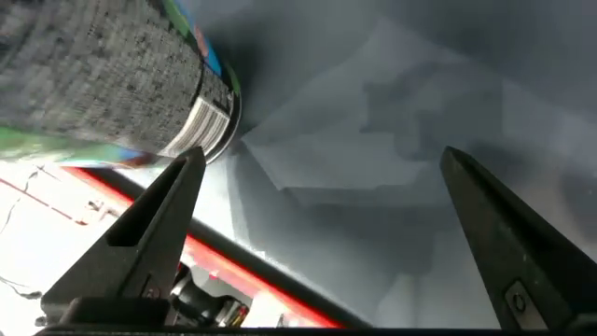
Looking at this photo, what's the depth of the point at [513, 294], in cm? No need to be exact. roughly 8cm
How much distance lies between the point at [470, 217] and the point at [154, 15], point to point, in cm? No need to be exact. roughly 11cm
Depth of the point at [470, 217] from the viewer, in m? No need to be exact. roughly 0.10m
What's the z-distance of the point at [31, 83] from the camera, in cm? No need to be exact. roughly 6cm
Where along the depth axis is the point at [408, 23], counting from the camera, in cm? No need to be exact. roughly 15cm
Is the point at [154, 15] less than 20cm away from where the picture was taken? yes
